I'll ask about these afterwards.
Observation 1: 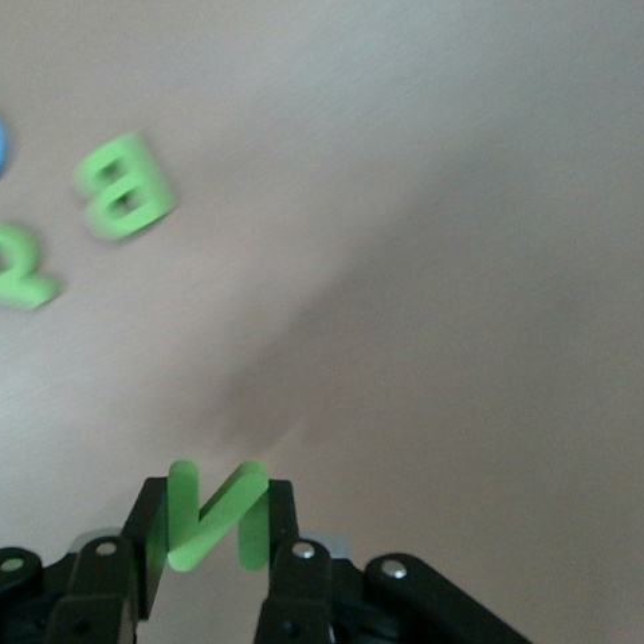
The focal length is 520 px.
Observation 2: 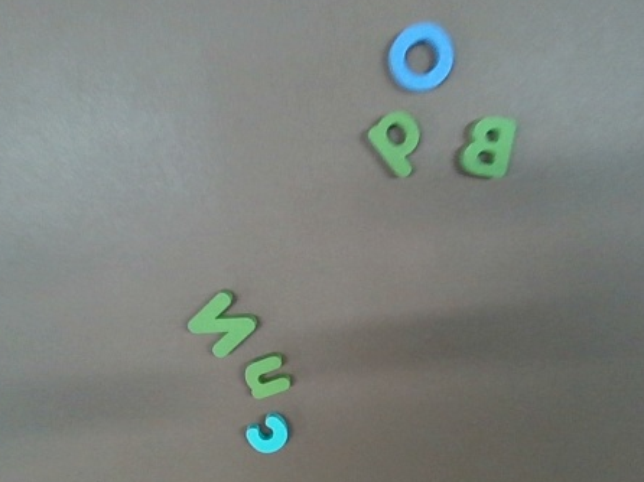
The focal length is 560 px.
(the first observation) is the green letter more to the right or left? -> left
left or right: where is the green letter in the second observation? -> right
